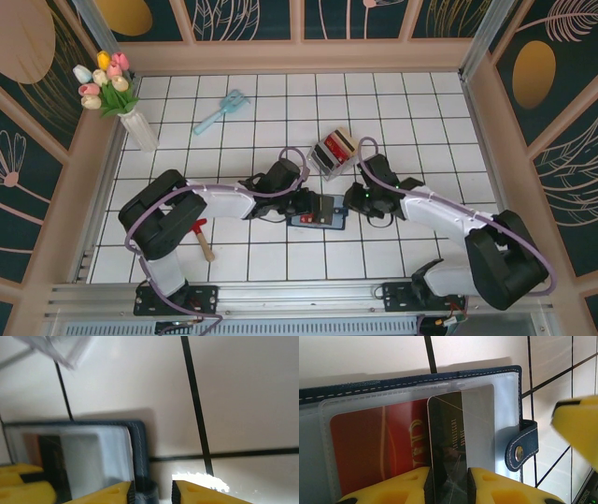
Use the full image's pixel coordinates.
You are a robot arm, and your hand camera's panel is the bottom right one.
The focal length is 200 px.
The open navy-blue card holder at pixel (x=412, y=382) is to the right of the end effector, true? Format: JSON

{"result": false}

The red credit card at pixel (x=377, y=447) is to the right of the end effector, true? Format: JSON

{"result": false}

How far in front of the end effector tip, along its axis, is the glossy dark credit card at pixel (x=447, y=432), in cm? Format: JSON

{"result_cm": 1.4}

